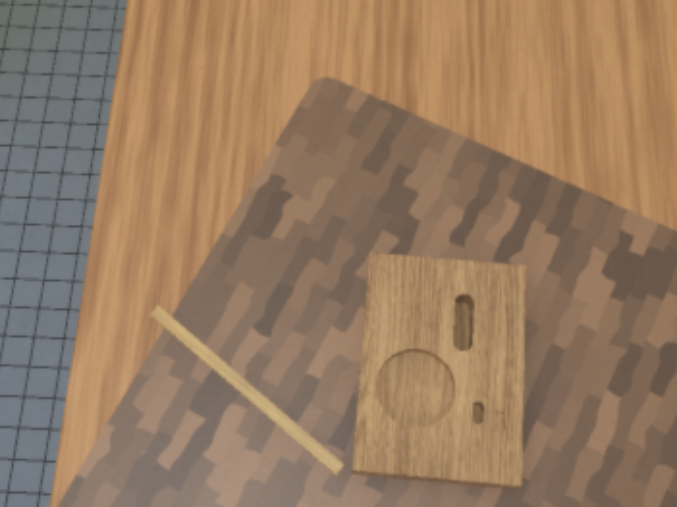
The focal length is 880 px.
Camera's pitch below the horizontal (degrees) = 70
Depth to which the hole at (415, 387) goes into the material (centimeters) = 1.0
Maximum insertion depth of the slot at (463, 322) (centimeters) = 2.0
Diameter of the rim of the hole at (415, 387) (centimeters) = 5.5
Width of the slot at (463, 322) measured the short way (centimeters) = 1.4
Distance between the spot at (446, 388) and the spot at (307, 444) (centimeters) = 10.4
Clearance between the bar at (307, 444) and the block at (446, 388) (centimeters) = 0.6
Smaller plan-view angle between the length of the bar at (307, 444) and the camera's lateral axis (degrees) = 40
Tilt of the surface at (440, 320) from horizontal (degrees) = 0
